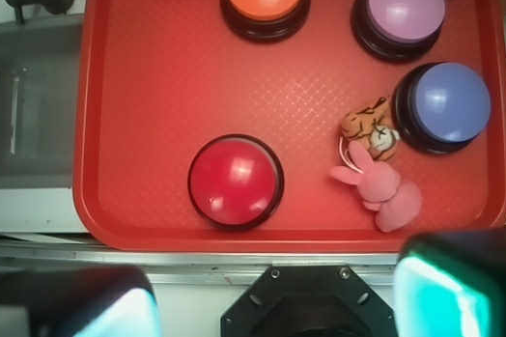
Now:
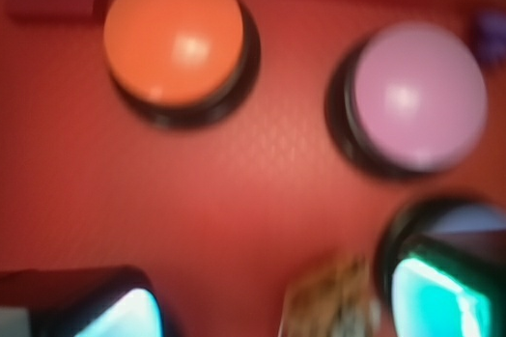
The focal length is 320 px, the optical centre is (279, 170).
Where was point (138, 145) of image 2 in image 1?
[242, 54]
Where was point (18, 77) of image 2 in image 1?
[160, 21]
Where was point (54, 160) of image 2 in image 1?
[190, 67]
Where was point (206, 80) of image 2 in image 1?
[286, 5]
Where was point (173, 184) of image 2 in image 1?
[265, 75]
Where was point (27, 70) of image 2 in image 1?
[166, 17]
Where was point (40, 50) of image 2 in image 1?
[173, 5]
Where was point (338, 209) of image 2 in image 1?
[365, 82]
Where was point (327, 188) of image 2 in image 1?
[358, 71]
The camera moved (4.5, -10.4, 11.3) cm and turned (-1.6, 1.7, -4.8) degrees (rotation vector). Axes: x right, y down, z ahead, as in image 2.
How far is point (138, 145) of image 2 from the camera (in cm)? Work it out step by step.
Match in image 1: (242, 54)
Lens distortion: small
Corrected for the turn = (242, 54) rotated by (1.6, -1.7, 4.8) degrees = (242, 40)
Disparity in y = 40 - 145 = -105 px
Pixels from centre = 40 - 170 = -130 px
Depth = (focal length * move down - pixels from centre * move ahead) / disparity = (320 * (-10.4) - (-130) * 11.3) / (-105) = (-3328 - (-1469)) / (-105) = -1859 / (-105) = 17.7 cm
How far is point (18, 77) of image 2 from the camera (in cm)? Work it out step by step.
Match in image 1: (160, 21)
Lens distortion: too large to triangulate
Estimated depth: about 17.5 cm
